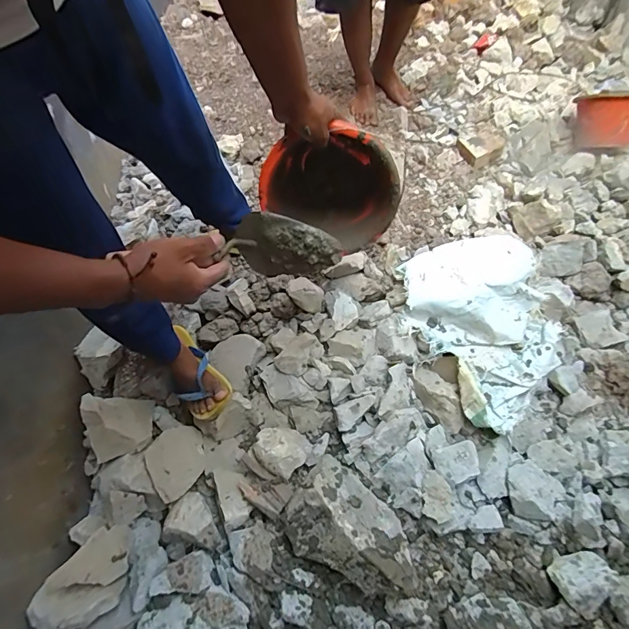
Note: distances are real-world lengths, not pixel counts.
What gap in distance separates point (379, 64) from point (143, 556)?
175.7 cm

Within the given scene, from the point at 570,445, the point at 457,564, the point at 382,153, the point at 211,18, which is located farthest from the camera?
the point at 211,18

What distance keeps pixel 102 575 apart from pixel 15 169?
815mm

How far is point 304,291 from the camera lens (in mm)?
1045

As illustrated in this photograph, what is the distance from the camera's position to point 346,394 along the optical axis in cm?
102.3

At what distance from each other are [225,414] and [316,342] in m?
0.302

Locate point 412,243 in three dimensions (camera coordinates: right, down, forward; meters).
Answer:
(0.301, -0.218, 1.210)

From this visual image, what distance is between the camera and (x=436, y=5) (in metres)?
1.958

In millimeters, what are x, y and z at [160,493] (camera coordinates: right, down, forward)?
(-356, 414, 913)

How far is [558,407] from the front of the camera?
104.7 centimetres

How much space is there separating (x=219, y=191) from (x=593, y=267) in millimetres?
1102

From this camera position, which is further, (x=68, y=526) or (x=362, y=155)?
(x=68, y=526)

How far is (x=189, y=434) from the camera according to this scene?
39.97 inches

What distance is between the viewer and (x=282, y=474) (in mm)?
946

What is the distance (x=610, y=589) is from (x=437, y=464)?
380mm

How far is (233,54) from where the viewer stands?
1.635 metres

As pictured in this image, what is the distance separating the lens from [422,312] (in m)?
1.028

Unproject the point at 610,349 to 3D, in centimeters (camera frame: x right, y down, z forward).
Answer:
(84.6, 10.0, 112.9)

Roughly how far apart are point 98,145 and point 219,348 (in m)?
0.705

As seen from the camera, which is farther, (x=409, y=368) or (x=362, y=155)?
(x=409, y=368)

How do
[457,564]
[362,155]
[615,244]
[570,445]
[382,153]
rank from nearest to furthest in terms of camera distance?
[382,153]
[362,155]
[457,564]
[570,445]
[615,244]

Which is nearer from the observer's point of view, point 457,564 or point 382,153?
point 382,153

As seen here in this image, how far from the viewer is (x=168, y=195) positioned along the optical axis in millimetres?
1283
